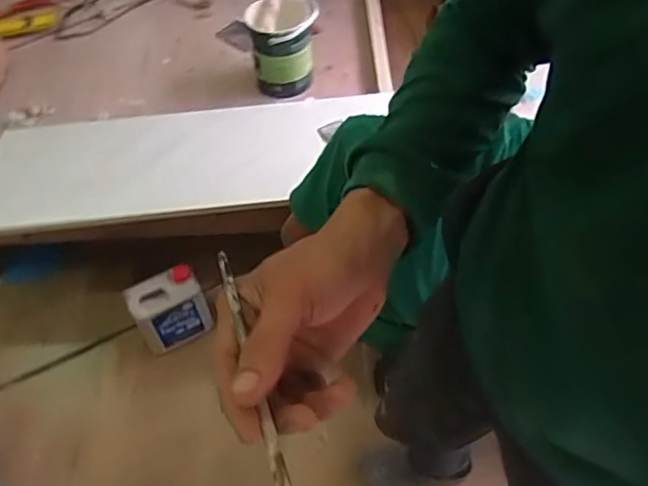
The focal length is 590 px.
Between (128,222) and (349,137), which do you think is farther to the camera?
(128,222)

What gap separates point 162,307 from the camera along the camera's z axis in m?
1.45

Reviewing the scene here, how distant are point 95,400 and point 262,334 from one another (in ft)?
4.74

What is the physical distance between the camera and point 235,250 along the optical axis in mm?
1752

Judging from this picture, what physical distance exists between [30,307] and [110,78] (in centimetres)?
70.9

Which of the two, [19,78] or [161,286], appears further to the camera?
[19,78]

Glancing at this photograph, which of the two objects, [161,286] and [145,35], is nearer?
[161,286]

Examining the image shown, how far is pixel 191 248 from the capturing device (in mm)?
1797

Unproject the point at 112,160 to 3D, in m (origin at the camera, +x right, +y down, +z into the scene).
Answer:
(-0.507, -0.198, 1.402)

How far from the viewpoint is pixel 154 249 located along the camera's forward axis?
5.882 feet

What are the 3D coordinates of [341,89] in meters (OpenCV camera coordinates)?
(0.052, -0.455, 1.735)

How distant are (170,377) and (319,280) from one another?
1.44 meters

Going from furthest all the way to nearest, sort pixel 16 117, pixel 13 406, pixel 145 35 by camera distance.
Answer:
pixel 145 35 → pixel 16 117 → pixel 13 406

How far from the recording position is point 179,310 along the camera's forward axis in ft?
4.95

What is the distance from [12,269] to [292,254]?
1800 millimetres

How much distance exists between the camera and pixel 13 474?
1401 mm

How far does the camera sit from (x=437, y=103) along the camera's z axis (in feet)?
1.35

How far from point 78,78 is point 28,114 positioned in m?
0.19

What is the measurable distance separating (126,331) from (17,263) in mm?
485

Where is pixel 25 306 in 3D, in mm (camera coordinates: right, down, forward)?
(-840, 178, 1650)

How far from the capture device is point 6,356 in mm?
1570

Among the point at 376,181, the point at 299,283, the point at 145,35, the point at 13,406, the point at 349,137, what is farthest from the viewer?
the point at 145,35

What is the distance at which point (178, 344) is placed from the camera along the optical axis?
159.5 centimetres
